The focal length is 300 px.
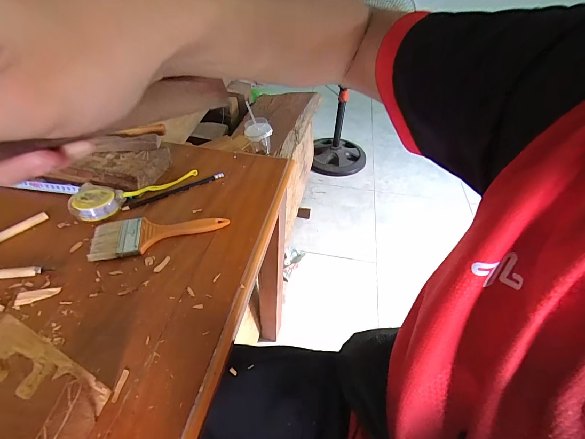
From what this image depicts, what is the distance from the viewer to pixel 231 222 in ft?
1.53

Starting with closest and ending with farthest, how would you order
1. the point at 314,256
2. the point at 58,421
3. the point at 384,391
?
the point at 58,421
the point at 384,391
the point at 314,256

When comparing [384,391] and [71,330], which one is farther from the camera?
[384,391]

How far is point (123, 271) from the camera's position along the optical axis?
39.9 cm

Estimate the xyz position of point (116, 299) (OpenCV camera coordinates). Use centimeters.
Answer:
(-21.8, 9.9, 37.1)

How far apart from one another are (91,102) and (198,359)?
28.7cm

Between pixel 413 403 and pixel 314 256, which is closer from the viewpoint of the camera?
pixel 413 403

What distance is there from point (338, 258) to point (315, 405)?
3.024ft

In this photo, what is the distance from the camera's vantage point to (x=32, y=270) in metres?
0.38

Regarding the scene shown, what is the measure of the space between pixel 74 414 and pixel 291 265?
987 mm

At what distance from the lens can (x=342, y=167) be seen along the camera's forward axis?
5.500ft

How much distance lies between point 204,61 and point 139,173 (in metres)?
0.36

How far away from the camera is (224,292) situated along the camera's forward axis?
1.263ft

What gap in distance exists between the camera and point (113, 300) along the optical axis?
1.215 ft

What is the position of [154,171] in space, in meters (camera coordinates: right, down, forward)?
(-0.236, -0.083, 0.514)

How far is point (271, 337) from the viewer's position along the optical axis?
105.5 centimetres

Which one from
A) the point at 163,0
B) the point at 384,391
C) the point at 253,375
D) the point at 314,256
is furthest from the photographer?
the point at 314,256

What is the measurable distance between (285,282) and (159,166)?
2.595ft

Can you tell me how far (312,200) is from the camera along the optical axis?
1.52m

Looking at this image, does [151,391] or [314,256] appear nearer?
[151,391]

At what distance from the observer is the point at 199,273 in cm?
40.0

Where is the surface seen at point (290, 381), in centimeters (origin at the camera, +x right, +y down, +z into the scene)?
(-0.3, 23.4, 43.3)

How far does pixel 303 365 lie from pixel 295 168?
99.6 centimetres
